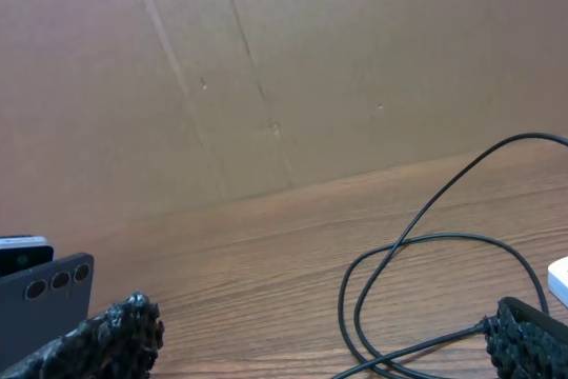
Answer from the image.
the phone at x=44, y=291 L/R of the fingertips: left
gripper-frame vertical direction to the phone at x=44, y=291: down
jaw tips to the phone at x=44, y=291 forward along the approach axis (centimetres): 11.5
